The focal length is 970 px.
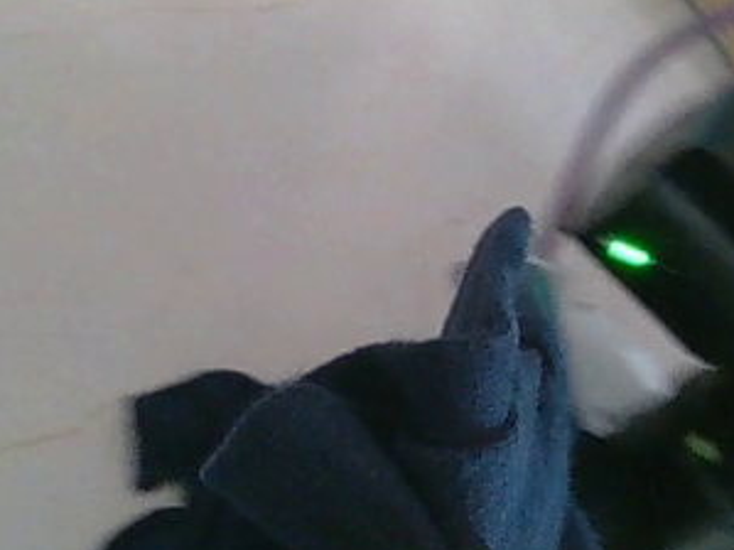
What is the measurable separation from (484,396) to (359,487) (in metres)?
0.016

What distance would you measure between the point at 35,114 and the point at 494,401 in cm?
44.2

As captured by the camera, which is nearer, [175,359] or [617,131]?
[175,359]

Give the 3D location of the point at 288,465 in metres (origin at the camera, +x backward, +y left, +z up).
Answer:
(-0.106, 0.008, -0.021)

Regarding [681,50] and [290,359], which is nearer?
[290,359]

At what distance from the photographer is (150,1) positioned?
1.802ft

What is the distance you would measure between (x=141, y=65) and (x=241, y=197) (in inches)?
3.77

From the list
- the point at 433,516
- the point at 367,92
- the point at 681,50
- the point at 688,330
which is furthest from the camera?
the point at 681,50

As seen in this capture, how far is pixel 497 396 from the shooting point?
0.100 meters

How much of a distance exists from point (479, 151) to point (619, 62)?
0.139 metres

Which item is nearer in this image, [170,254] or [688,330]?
[688,330]

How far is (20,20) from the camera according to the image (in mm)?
519

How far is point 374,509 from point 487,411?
15 mm

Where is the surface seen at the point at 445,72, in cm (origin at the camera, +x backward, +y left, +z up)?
(-57.9, -4.8, 12.2)

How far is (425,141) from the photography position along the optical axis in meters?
0.548

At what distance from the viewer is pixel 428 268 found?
0.505 meters

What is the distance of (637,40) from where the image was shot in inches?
25.12

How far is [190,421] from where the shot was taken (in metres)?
0.425

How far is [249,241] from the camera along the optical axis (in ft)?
1.597

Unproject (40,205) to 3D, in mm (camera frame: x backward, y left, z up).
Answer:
(-468, 154, 33)

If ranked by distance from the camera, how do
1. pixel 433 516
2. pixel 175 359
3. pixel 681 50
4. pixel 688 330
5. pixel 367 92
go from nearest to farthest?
pixel 433 516 < pixel 688 330 < pixel 175 359 < pixel 367 92 < pixel 681 50

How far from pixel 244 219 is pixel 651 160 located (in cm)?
26.1

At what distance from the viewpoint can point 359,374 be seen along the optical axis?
10.6cm
